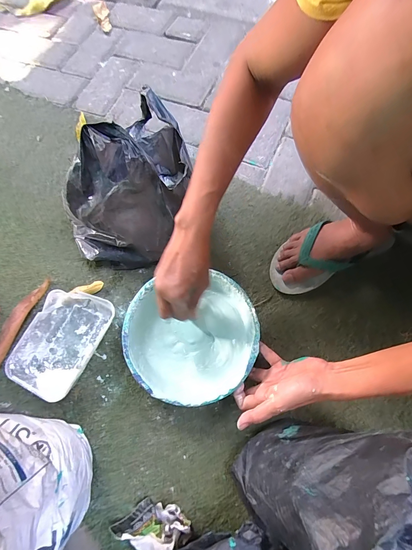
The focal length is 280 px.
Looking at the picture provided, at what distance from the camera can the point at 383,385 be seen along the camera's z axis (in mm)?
313

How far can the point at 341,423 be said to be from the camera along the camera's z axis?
435 mm

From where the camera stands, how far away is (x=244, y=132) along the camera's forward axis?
343mm

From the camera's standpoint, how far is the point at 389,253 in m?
0.53

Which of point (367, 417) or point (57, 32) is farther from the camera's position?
point (57, 32)

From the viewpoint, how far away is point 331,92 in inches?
6.90

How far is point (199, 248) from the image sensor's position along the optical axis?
0.36 meters

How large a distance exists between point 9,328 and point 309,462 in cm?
49.5

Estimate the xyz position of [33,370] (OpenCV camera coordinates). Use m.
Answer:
(-0.288, 0.160, 0.475)

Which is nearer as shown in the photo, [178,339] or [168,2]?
[178,339]

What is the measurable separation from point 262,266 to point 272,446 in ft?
0.96

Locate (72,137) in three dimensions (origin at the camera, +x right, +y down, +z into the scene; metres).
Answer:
(-0.308, -0.317, 0.656)

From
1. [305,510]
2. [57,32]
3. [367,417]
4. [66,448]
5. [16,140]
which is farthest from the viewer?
[57,32]

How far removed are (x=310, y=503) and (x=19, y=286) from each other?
55.2 cm

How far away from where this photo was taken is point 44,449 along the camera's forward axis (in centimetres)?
37.1

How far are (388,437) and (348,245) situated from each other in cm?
30.4

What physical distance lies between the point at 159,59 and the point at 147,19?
0.658ft

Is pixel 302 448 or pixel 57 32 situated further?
pixel 57 32

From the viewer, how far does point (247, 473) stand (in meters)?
0.37

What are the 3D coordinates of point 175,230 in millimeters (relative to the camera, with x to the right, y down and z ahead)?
(-39, -56, 365)

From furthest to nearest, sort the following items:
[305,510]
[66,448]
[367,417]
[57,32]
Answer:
1. [57,32]
2. [367,417]
3. [66,448]
4. [305,510]

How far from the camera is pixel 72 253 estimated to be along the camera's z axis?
548 millimetres

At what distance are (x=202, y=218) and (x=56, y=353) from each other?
13.66 inches
